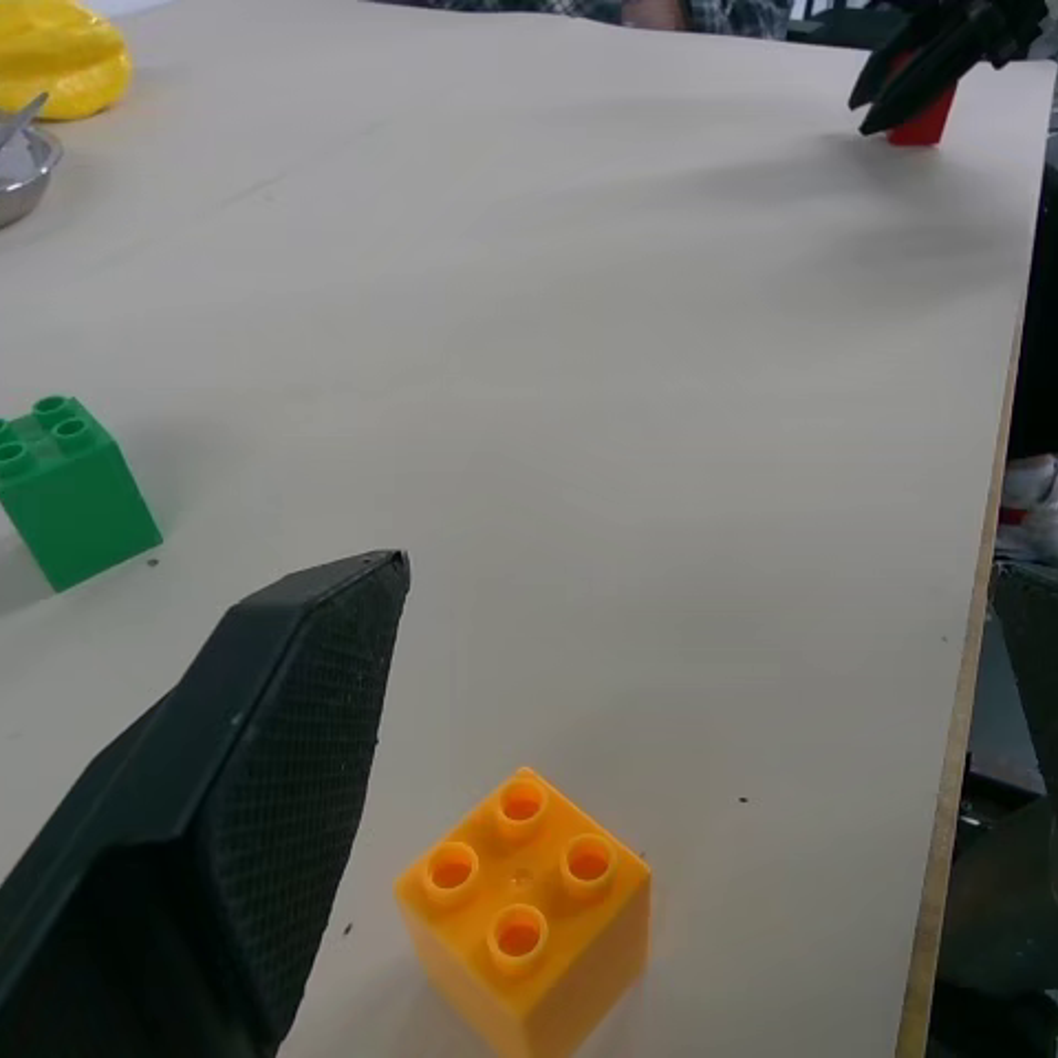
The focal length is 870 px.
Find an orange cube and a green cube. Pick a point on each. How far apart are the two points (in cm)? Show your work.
Orange cube: at (523, 909), depth ≈ 13.3 cm
Green cube: at (54, 468), depth ≈ 22.4 cm
Difference across the image ≈ 15.4 cm
Depth difference = 22.4 − 13.3 = 9.1 cm
Straight-line distance = √(difference across the image² + depth difference²) = √(15.4² + 9.1²) = 17.9 cm
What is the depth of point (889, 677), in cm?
21.4
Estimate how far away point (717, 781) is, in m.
0.192
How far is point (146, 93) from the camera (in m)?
0.611
